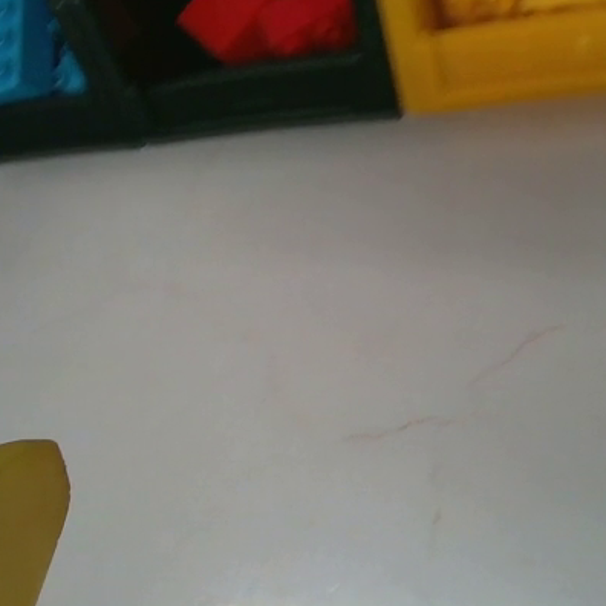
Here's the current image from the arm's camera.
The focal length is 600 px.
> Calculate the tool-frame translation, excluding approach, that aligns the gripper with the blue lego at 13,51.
left by 16.6 cm, up by 3.3 cm
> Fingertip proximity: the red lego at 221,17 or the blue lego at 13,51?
the red lego
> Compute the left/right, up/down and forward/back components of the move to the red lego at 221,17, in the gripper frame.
left by 6.1 cm, up by 4.9 cm, forward by 20.5 cm
